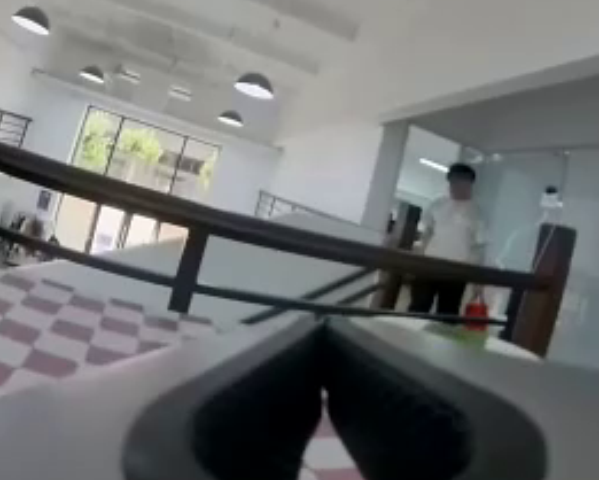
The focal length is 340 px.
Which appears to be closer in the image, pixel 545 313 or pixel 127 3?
pixel 545 313

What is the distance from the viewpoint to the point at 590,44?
127.7cm

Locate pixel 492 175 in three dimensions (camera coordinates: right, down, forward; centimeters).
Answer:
(267.2, -79.3, 437.2)

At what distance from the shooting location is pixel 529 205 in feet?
12.476

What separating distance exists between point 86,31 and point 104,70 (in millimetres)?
769

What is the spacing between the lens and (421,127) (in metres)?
4.054

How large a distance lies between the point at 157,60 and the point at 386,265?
5.850 m

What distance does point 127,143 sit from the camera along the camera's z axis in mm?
5358

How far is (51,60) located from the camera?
4812 millimetres

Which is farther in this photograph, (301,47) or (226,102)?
(226,102)

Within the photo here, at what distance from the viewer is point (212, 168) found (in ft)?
18.889

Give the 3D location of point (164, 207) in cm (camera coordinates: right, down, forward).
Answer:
(-37.0, -7.8, 92.4)

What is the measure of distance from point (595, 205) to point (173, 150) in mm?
5975

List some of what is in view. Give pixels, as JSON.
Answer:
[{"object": "table", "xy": [8, 331]}]

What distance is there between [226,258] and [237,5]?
3.647 meters

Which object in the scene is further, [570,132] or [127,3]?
[127,3]

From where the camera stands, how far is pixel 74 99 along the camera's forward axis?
507.8cm

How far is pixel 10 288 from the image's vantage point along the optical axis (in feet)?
2.229
